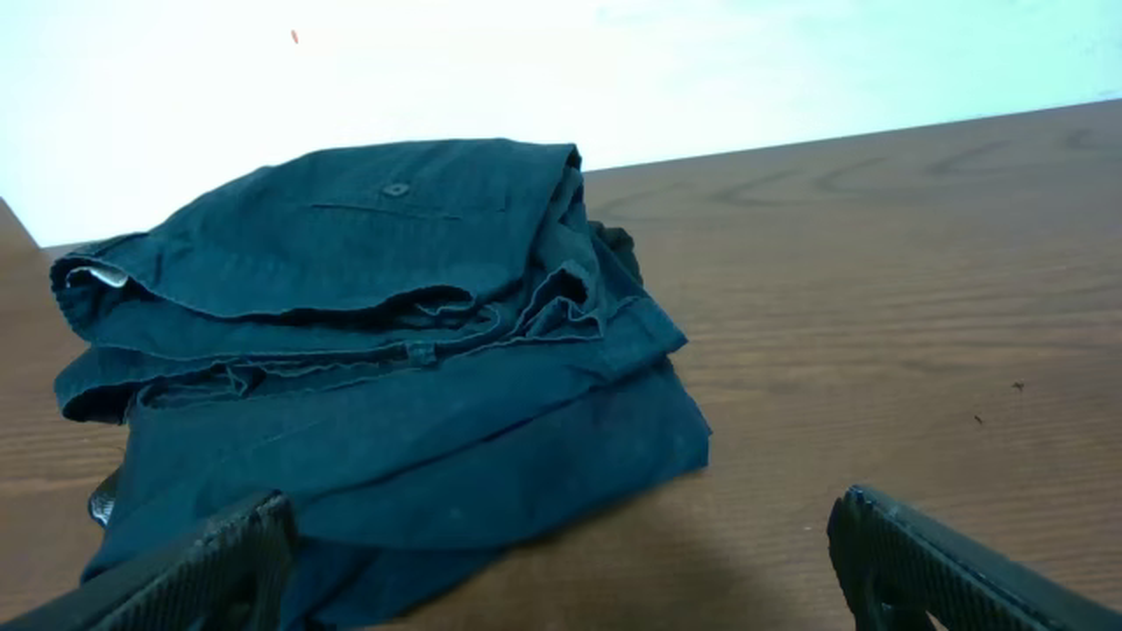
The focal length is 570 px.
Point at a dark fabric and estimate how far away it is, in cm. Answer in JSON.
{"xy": [379, 335], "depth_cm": 24.5}
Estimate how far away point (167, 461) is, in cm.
22.0
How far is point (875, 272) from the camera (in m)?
0.40
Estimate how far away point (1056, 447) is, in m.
0.27
